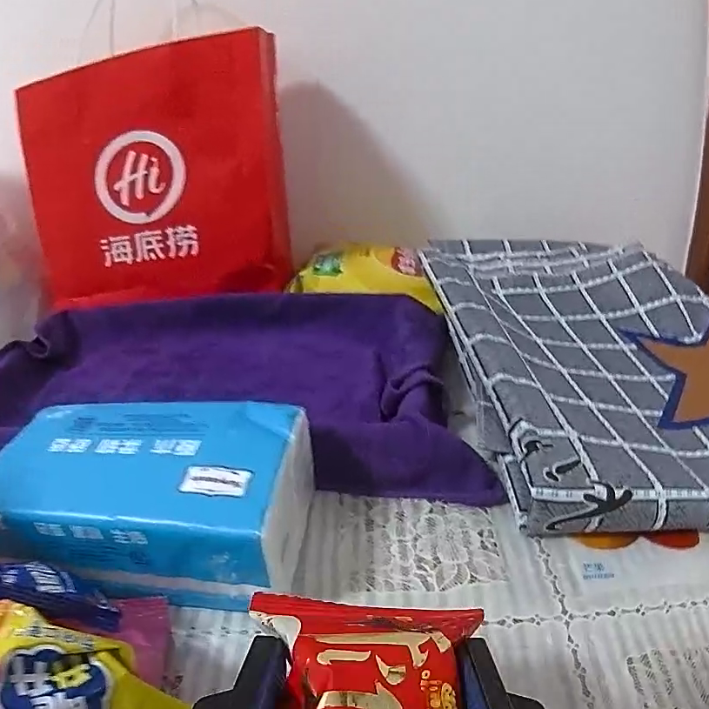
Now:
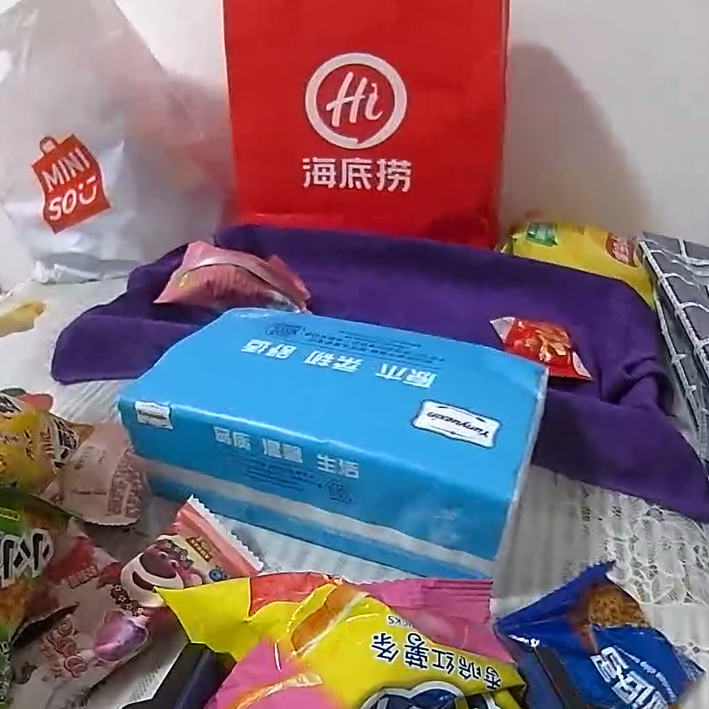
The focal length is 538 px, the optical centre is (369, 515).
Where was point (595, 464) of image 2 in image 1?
[371, 479]
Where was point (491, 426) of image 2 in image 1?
[244, 477]
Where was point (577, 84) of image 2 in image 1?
[351, 112]
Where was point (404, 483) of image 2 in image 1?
[179, 540]
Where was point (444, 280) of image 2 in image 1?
[242, 330]
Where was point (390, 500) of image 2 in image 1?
[178, 555]
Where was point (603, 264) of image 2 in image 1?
[388, 282]
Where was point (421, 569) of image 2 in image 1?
[221, 604]
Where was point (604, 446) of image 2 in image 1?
[375, 462]
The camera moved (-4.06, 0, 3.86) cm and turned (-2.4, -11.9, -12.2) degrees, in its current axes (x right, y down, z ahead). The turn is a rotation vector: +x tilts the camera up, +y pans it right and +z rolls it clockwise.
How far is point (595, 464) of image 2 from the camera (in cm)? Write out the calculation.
Match in image 1: (371, 479)
Lens distortion: too large to triangulate
Depth by eye ~ 23.4 cm
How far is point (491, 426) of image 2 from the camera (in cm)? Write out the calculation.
Match in image 1: (244, 477)
Lens distortion: small
Without the rotation = (244, 477) rotated by (2.4, 11.9, 12.2) degrees = (370, 442)
Disparity in x = 370 - 491 = -121 px
Pixels from centre = 370 - 369 = 1 px
Depth = (focal length * move right - pixels from centre * move ahead) / disparity = (538 * (-4.06) - 1 * 3.86) / (-121) = (-2184.28 - 3.86) / (-121) = -2188.14 / (-121) = 18.1 cm
